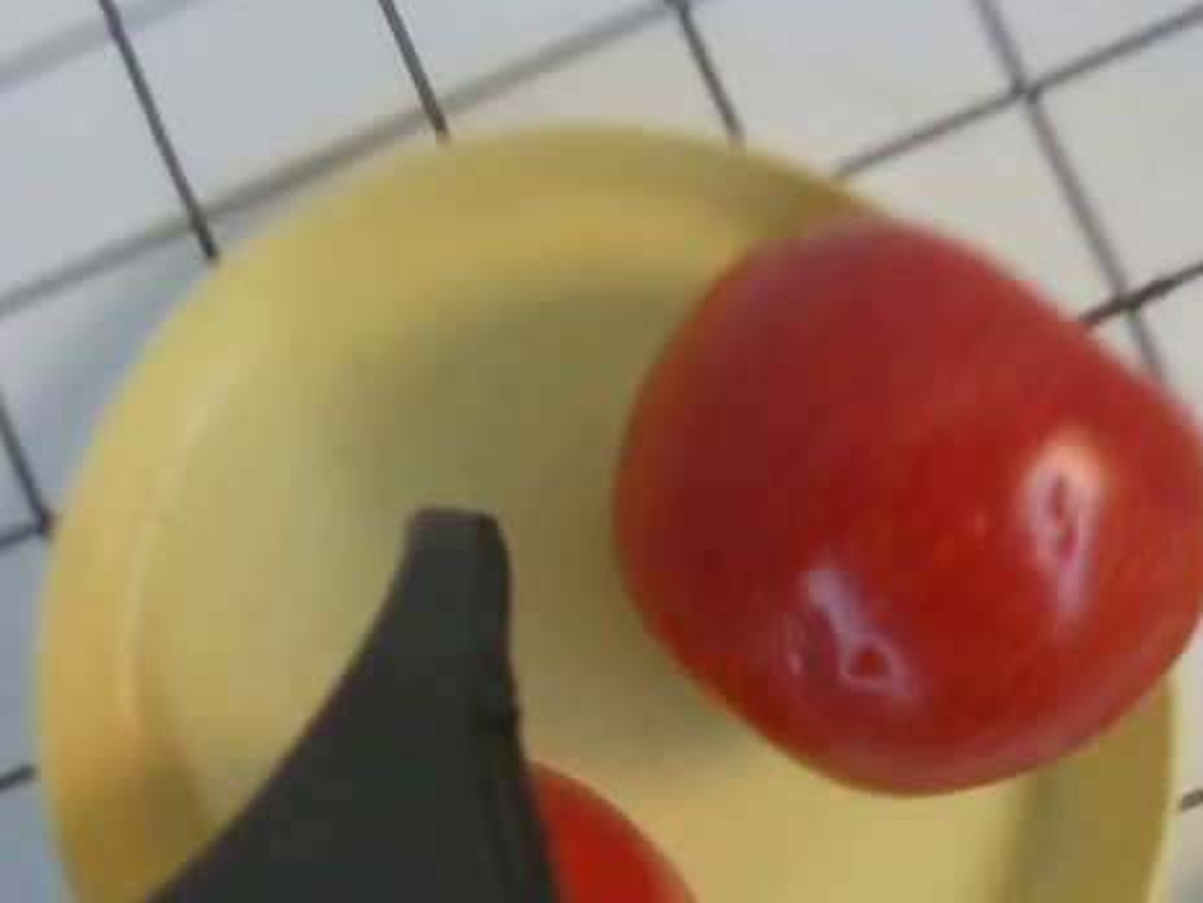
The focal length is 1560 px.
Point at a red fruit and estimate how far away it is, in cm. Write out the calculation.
Position in the image: (916, 525)
Opposite edges: (750, 719), (1064, 320)
Span in the image = √((1064 - 750)² + (719 - 320)²) = 508 px
Physical span ≈ 6.8 cm
Depth = focal length × physical span / span in the image = 1560 × 6.8 / 508 = 20.9 cm
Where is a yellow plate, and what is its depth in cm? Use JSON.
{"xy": [436, 338], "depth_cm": 28.9}
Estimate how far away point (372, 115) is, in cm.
29.5
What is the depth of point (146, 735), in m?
0.28
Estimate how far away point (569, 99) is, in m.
0.29
